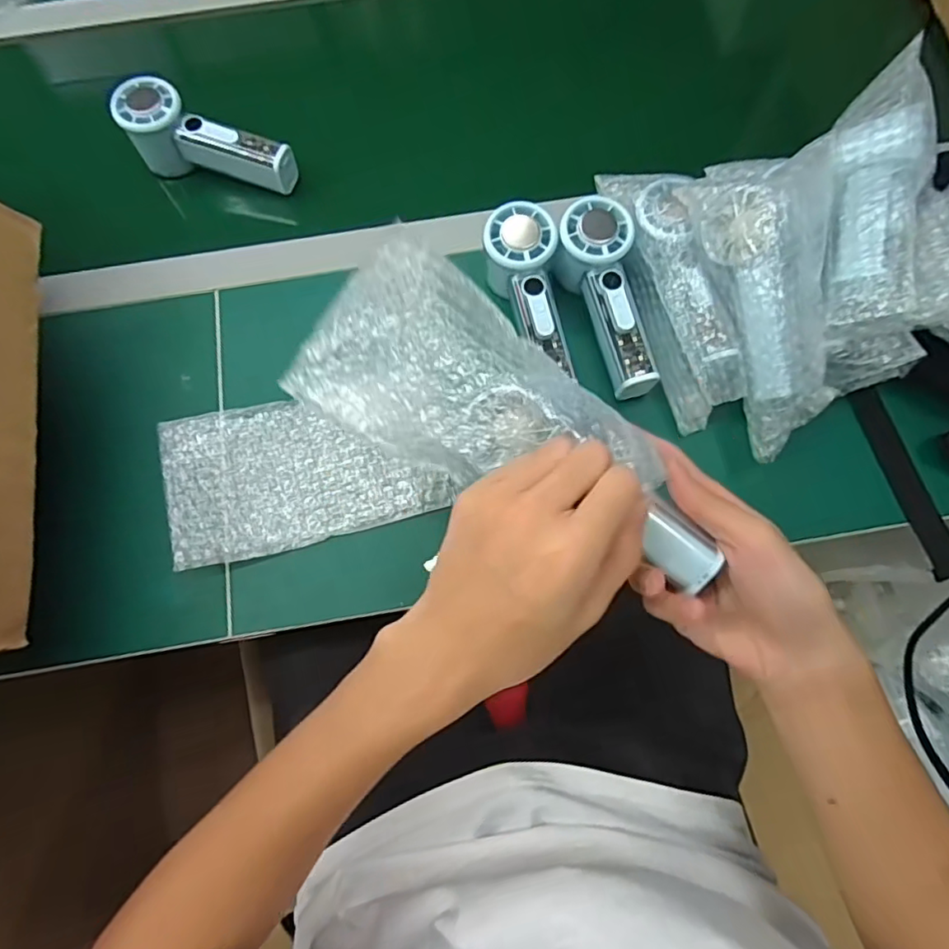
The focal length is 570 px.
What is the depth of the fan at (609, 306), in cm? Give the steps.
Edges: (584, 196), (618, 400)
Actual size ≈ 16.7 cm
Apparent size = √((618 − 584)² + (400 − 196)²) = 207 px
Distance from the camera = focal length × actual size ÷ apparent size = 570 × 16.7 ÷ 207 = 46.0 cm
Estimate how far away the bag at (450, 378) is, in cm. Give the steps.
Edges: (332, 301), (657, 489)
Actual size ≈ 20.5 cm
Apparent size = √((657 − 332)² + (489 − 301)²) = 375 px
Distance from the camera = focal length × actual size ÷ apparent size = 570 × 20.5 ÷ 375 = 31.2 cm
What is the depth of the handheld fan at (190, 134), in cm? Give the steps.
Edges: (109, 97), (291, 194)
Actual size ≈ 18.7 cm
Apparent size = √((291 − 109)² + (194 − 97)²) = 206 px
Distance from the camera = focal length × actual size ÷ apparent size = 570 × 18.7 ÷ 206 = 51.7 cm
